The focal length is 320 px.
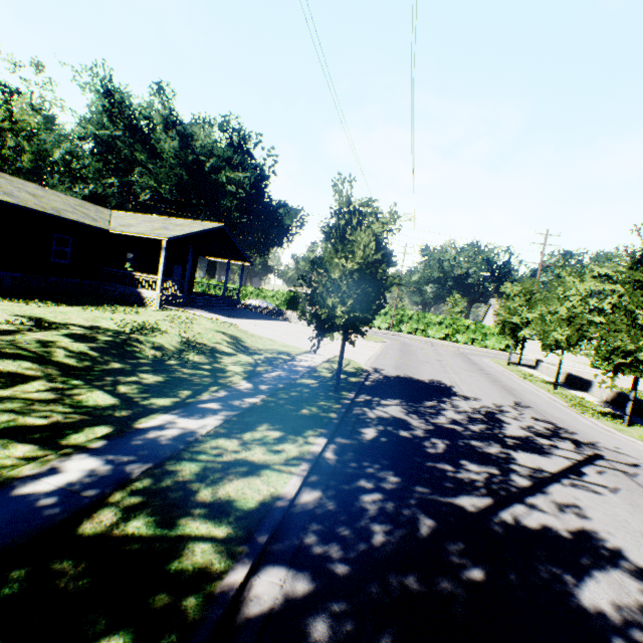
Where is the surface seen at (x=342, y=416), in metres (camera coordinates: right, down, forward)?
(0.54, 2.47, 8.36)

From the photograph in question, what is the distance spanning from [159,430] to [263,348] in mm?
10571

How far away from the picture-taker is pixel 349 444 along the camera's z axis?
695cm

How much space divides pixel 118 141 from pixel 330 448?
252 ft

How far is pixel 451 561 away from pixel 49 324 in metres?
12.8

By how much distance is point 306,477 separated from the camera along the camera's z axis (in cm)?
536

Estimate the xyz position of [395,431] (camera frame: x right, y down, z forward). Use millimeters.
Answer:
(1868, 2783, 8133)

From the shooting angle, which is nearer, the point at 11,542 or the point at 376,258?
the point at 11,542

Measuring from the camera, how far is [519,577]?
3980 millimetres

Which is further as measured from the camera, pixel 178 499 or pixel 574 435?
pixel 574 435

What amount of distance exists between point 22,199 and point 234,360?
14.7 m

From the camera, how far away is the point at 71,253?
64.0 feet

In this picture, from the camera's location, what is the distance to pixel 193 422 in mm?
6512

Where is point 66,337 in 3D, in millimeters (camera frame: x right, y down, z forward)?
(-7681, 470, 9695)

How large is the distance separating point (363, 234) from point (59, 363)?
8.52 metres

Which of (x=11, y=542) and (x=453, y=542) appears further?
(x=453, y=542)

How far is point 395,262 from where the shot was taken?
9484 millimetres

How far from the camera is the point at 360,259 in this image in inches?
362

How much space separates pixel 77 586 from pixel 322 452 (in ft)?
13.5

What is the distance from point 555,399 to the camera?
51.1ft

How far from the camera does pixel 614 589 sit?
13.3ft

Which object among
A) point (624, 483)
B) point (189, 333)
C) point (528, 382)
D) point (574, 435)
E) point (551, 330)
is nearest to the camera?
point (624, 483)

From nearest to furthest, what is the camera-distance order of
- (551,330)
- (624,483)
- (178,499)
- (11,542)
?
1. (11,542)
2. (178,499)
3. (624,483)
4. (551,330)
